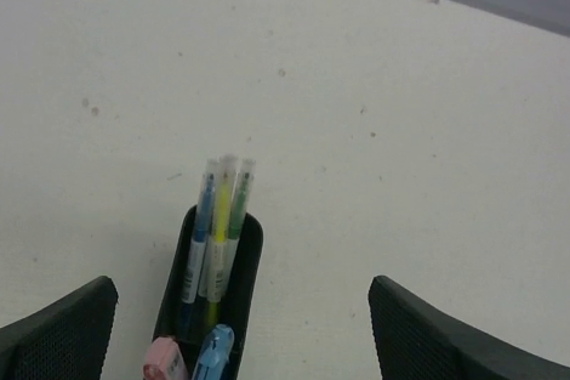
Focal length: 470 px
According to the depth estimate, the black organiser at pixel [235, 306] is thirty-one centimetres from the camera.
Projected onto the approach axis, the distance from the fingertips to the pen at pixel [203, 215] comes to twelve centimetres.
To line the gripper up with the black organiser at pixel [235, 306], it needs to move one centimetre to the left.
